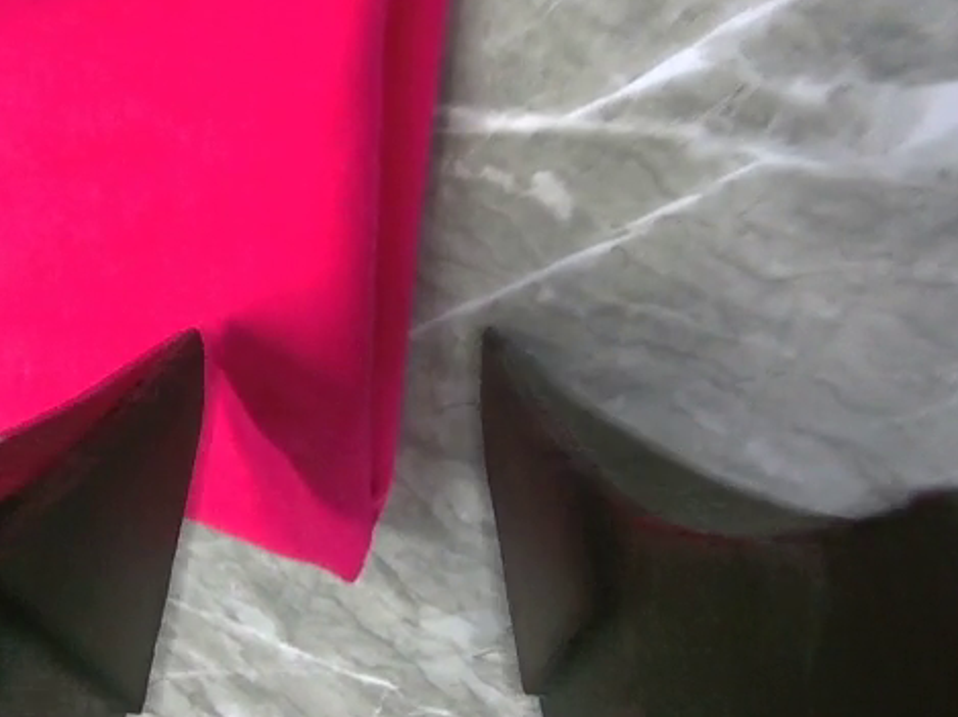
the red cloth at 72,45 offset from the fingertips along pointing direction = 4.6 centimetres.
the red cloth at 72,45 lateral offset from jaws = Left: 5.1 centimetres.
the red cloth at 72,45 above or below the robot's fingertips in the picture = Above.
